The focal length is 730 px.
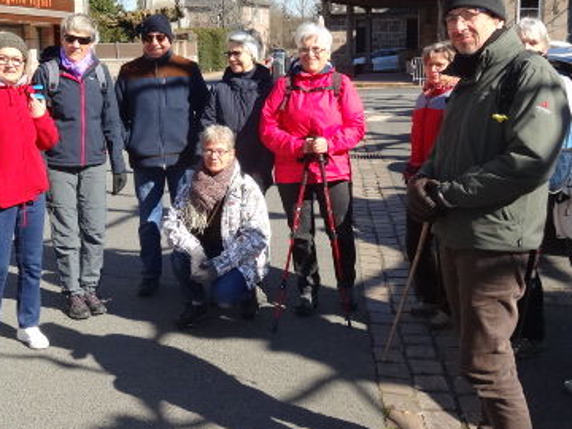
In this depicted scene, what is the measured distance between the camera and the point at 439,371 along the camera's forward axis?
4139 mm

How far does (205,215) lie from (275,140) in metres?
0.66

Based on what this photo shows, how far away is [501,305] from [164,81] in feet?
10.3

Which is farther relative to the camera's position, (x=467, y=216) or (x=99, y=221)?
(x=99, y=221)

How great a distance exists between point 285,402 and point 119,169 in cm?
230

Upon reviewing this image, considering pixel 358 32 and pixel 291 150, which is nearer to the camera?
pixel 291 150

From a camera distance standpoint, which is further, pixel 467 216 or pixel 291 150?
pixel 291 150

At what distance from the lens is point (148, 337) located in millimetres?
4582

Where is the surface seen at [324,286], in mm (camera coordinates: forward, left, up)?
(5531, -286, -536)

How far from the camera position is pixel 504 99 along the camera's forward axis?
8.68 feet

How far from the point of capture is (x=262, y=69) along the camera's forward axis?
17.3 feet

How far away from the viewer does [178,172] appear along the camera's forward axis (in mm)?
5263

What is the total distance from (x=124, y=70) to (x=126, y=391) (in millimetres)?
2435

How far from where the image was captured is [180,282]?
4.76m

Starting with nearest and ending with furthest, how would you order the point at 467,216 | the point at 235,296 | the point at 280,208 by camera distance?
the point at 467,216 → the point at 235,296 → the point at 280,208

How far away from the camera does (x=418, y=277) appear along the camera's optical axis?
488 centimetres

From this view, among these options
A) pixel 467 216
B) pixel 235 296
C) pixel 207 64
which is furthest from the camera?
pixel 207 64

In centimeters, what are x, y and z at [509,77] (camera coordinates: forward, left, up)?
(265, -80, 49)

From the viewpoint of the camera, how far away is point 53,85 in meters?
4.65

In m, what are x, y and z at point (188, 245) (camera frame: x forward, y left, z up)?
(4.66, 0.63, -0.20)

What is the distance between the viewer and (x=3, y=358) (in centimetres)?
427

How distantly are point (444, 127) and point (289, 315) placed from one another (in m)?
2.31

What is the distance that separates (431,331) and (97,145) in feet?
8.14
